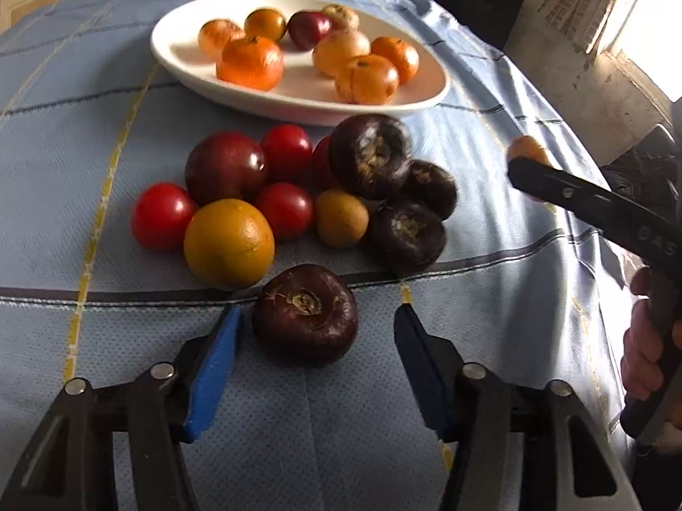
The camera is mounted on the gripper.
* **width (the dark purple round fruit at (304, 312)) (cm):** 4.0
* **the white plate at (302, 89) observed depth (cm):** 21.3
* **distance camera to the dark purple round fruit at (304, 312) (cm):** 11.4
